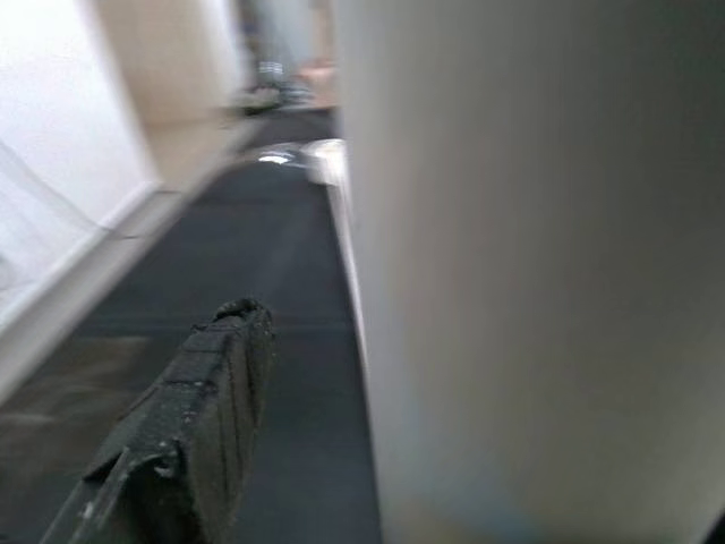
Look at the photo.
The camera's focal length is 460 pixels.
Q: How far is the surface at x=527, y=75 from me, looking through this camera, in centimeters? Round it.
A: 4
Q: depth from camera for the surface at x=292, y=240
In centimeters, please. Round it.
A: 43
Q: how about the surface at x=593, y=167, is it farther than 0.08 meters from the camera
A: No.
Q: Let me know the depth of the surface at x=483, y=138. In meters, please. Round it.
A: 0.04
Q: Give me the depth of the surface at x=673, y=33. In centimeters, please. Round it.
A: 3
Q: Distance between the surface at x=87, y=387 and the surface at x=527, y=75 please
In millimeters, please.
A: 332
